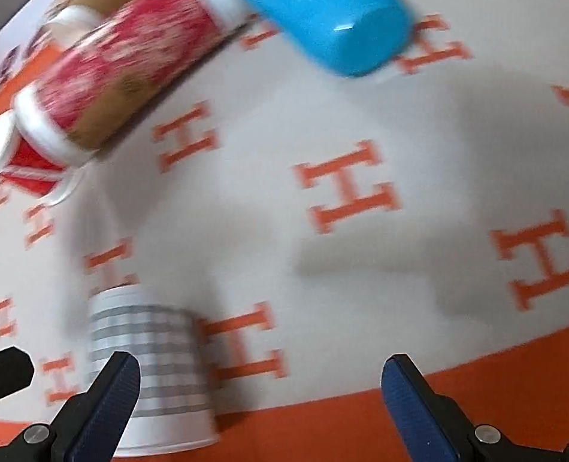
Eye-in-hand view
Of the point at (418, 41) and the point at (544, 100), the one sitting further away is the point at (418, 41).
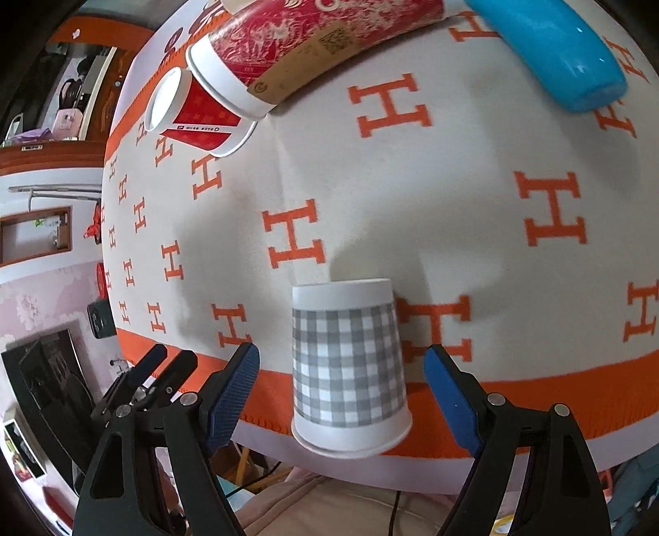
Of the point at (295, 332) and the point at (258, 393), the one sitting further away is the point at (258, 393).
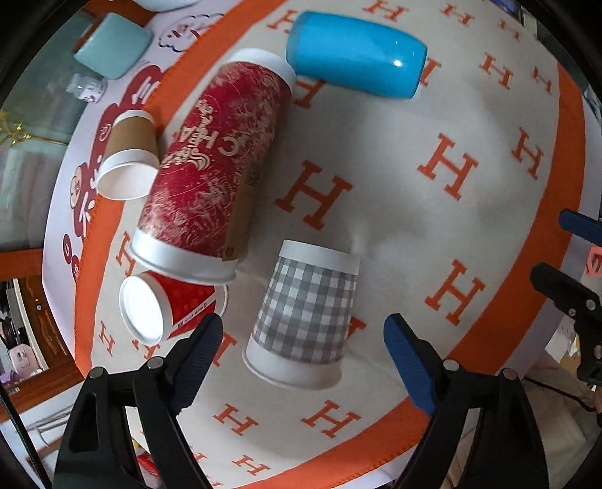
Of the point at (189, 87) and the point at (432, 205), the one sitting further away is the point at (189, 87).
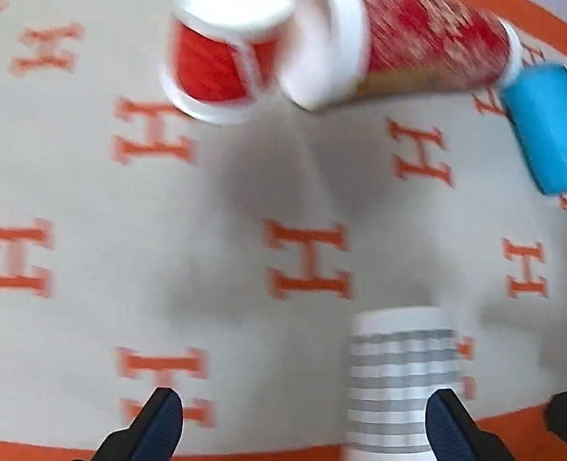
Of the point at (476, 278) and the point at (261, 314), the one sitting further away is the point at (476, 278).
